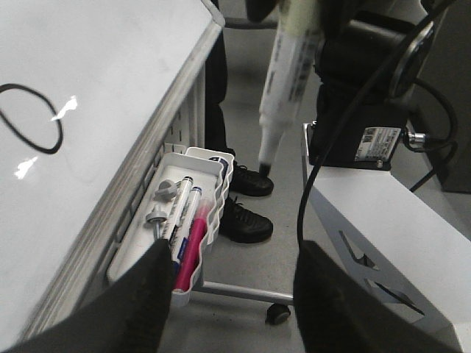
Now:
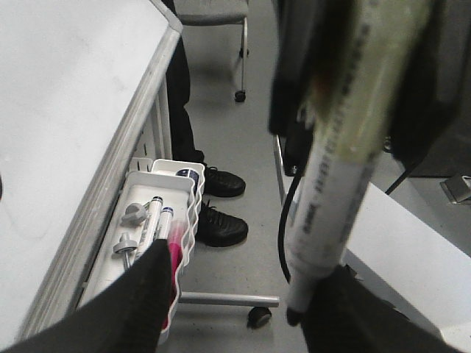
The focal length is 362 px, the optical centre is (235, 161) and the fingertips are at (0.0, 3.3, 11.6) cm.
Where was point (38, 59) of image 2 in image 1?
[99, 36]
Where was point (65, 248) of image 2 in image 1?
[109, 194]
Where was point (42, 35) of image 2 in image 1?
[103, 16]
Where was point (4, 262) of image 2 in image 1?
[59, 196]
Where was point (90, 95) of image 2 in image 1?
[138, 71]
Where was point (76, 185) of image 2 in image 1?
[122, 145]
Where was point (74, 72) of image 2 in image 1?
[127, 50]
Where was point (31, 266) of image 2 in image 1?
[80, 203]
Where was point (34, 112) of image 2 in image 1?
[92, 78]
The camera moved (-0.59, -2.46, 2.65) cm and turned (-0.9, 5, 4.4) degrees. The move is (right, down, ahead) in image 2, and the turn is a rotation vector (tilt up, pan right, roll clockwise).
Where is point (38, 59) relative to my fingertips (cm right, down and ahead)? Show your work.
In image 1: (99, 36)
Lens distortion: small
Corrected for the turn = (99, 36) rotated by (0.9, -5, -4.4) degrees = (51, 37)
Disparity in y = 37 - 59 = -22 px
Pixels from centre = 37 - 161 = -124 px
Depth = (focal length * move down - pixels from centre * move ahead) / disparity = (362 * (-2.46) - (-124) * 2.65) / (-22) = (-890.52 - (-328.6)) / (-22) = -561.92 / (-22) = 25.5 cm
Right of the camera ~ -13.7 cm
Down from the camera ~ -7.1 cm
From the fingertips = (right, down, depth) - fingertips = (-13.7, -7.1, 25.5) - (0.0, 3.3, 11.6) = (-13.7, -10.4, 13.9) cm
Is that point where the fingertips would close? no
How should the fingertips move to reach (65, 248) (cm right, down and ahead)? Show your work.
In image 1: (109, 194)
Lens distortion: small
Corrected for the turn = (109, 194) rotated by (0.9, -5, -4.4) degrees = (75, 200)
Disparity in y = 200 - 248 = -48 px
Pixels from centre = 200 - 161 = 39 px
Depth = (focal length * move down - pixels from centre * move ahead) / disparity = (362 * (-2.46) - 39 * 2.65) / (-48) = (-890.52 - 103.35) / (-48) = -993.87 / (-48) = 20.7 cm
Right of the camera = (x - centre x) * depth / focal length = (65 - 235) * 20.7 / 362 = -9.7 cm
Down from the camera = (y - centre y) * depth / focal length = (248 - 161) * 20.7 / 362 = 5.0 cm
From the fingertips = (right, down, depth) - fingertips = (-9.7, 5.0, 20.7) - (0.0, 3.3, 11.6) = (-9.7, 1.7, 9.1) cm
Is that point where the fingertips would close? no
